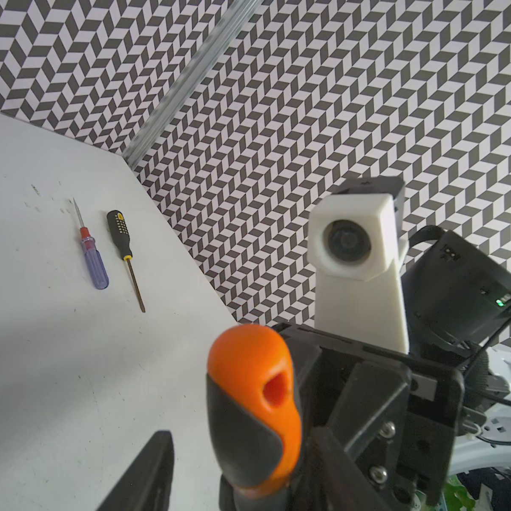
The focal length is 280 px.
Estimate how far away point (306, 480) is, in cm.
8.7
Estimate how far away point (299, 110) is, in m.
0.657
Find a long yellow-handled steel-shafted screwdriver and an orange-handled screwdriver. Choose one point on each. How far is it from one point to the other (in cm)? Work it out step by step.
Long yellow-handled steel-shafted screwdriver: pixel (116, 224), depth ≈ 51.0 cm
Orange-handled screwdriver: pixel (256, 428), depth ≈ 7.3 cm
Difference in the image plane ≈ 23.8 cm
Depth difference = 51.0 - 7.3 = 43.7 cm
Straight-line distance = √(difference in the image plane² + depth difference²) = √(23.8² + 43.7²) = 49.8 cm
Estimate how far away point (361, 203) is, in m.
0.118
